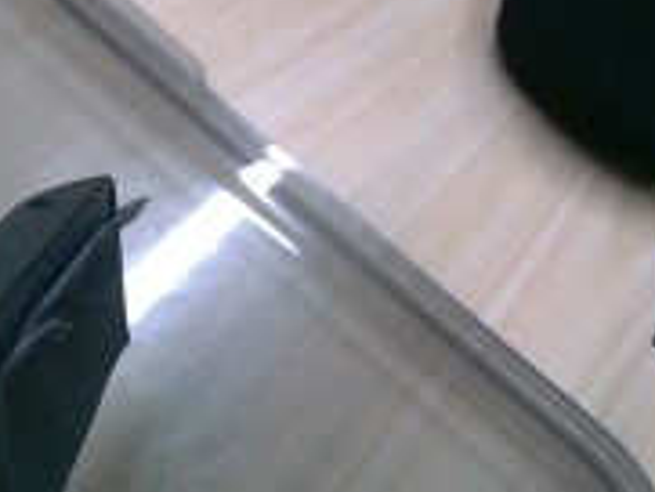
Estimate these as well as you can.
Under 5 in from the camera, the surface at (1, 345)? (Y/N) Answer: Y
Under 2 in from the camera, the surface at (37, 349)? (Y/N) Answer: N
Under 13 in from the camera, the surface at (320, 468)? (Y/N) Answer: Y
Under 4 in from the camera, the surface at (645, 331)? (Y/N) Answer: N
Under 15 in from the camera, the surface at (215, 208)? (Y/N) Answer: Y
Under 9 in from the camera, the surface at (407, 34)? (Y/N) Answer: Y
